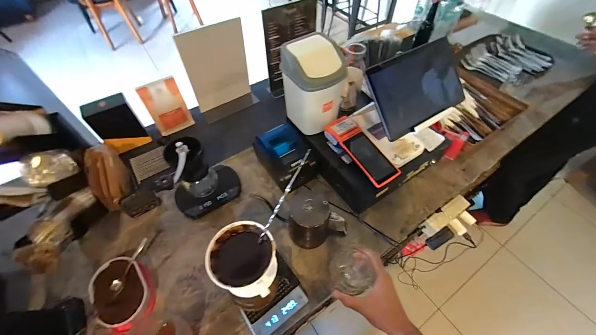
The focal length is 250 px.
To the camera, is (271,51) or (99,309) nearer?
(99,309)

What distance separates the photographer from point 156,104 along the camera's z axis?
0.802 metres

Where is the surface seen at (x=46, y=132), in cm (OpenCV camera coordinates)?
(-58.2, -8.1, 58.5)

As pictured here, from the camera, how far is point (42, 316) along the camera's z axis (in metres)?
0.503

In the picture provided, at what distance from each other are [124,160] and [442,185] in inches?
37.23

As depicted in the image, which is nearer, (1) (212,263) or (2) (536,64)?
(1) (212,263)

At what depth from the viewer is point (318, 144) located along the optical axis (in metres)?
0.705

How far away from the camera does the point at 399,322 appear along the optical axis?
1.399 ft

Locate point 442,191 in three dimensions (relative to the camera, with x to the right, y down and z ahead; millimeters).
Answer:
(420, 69, 738)

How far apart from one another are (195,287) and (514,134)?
3.490 feet

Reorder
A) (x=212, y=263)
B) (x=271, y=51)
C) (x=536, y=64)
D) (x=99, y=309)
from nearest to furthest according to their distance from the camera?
(x=212, y=263) < (x=99, y=309) < (x=271, y=51) < (x=536, y=64)

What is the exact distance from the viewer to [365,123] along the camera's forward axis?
73.9cm

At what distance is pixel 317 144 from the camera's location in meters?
0.706

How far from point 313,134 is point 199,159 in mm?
312

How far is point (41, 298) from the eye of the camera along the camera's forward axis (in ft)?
1.884

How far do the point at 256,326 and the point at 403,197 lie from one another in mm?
485

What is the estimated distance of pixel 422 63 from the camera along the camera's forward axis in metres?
0.532

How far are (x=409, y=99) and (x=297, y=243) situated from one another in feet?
1.387

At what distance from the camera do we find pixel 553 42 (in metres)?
1.108

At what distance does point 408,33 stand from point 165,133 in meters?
1.087

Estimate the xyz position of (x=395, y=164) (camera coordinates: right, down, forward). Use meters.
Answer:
(0.249, -0.009, 0.644)

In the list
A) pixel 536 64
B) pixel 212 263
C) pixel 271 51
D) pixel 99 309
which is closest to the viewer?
pixel 212 263

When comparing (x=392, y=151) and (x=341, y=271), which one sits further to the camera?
(x=392, y=151)
